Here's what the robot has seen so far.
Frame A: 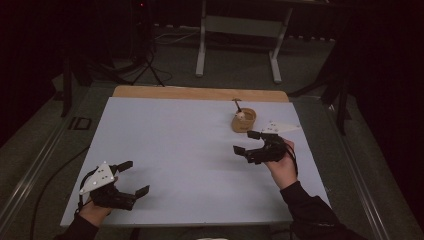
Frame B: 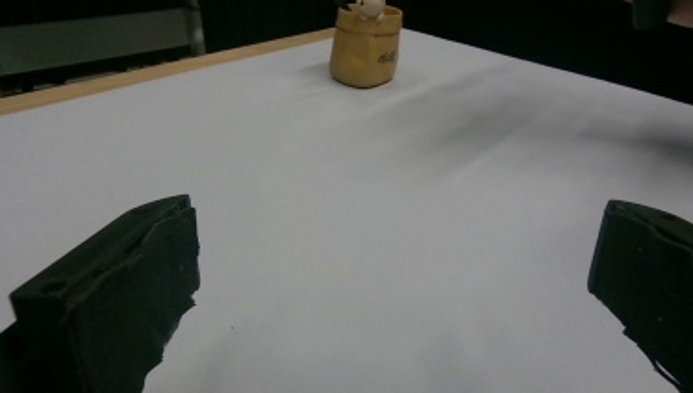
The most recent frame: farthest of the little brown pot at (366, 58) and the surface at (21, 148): little brown pot at (366, 58)
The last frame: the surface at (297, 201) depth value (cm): 28.4
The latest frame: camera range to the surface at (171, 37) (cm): 175.0
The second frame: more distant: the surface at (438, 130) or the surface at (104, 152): surface at (438, 130)
